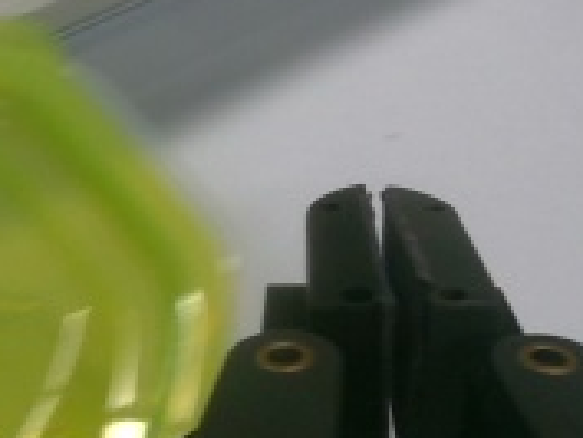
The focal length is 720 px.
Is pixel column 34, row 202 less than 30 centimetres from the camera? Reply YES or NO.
YES
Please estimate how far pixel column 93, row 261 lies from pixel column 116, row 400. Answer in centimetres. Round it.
4 centimetres
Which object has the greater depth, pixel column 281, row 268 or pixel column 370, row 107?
Pixel column 370, row 107
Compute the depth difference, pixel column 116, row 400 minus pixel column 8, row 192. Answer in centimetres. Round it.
-3 centimetres
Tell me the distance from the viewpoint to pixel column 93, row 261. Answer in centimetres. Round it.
17 centimetres
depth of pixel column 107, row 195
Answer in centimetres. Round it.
18 centimetres
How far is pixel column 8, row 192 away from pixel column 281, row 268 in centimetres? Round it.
7 centimetres
